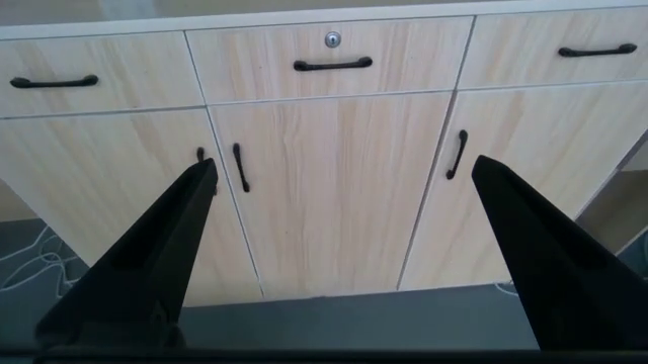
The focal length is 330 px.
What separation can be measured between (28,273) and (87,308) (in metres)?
1.481

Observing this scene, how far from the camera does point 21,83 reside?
1.459 feet

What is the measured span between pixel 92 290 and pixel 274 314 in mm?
1074

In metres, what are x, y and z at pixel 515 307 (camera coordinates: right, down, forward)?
(0.652, 0.426, 1.109)

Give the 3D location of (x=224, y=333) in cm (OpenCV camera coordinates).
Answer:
(-30.6, 47.0, 102.1)

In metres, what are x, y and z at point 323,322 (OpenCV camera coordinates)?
(0.002, 0.445, 1.047)

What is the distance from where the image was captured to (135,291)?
66 mm

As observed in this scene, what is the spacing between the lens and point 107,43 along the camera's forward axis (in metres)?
0.419

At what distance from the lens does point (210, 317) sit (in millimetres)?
1045

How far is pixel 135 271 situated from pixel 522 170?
765 mm

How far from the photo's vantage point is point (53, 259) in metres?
1.162

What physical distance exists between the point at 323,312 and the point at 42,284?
0.959 metres

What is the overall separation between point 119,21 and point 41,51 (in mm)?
120

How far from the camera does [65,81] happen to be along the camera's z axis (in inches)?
17.85

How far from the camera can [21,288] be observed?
3.633ft

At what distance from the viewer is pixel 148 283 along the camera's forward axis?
0.069 metres

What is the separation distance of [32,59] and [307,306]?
0.918 meters

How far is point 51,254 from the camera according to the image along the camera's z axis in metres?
1.172
